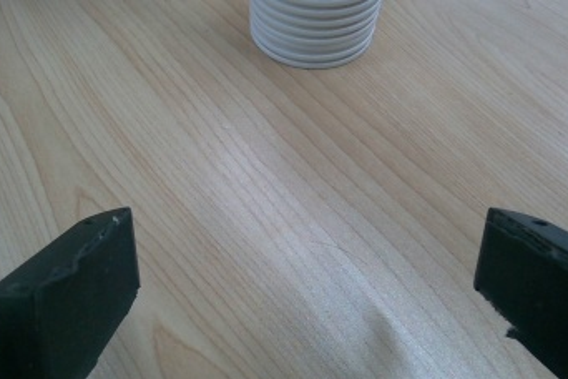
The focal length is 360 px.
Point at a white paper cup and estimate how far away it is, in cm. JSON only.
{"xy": [314, 34], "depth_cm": 18.0}
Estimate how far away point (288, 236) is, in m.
0.151
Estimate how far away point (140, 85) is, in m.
0.193
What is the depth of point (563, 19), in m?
0.222
